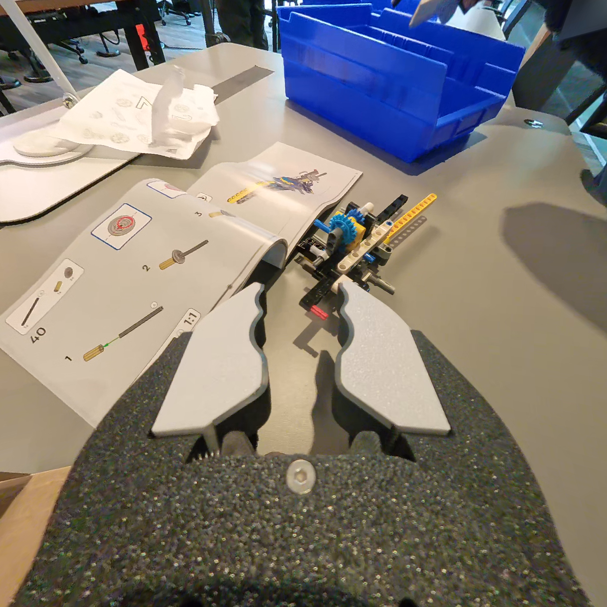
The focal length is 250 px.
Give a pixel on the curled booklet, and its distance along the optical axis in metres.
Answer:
(137, 262), 0.178 metres

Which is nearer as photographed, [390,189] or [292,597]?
[292,597]

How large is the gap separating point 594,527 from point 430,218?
0.259 m

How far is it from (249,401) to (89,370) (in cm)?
14.5

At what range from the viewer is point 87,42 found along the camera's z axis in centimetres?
305.2

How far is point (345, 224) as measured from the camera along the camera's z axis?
16.9 centimetres

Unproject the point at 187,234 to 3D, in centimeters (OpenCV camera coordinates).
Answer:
(-8.4, -5.0, 18.6)

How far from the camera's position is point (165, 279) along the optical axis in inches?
6.81

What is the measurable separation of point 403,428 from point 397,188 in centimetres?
31.4

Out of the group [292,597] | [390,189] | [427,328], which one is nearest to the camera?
[292,597]

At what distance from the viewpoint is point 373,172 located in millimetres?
328

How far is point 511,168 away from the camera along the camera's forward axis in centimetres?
36.4

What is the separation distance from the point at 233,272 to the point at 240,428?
0.121m

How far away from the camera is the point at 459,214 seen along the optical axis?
0.291 metres

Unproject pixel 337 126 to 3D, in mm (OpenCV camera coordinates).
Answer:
(53, -276, 396)

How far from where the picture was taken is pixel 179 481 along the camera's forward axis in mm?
49

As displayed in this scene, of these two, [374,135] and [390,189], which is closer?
[390,189]

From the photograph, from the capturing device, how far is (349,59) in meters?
0.321
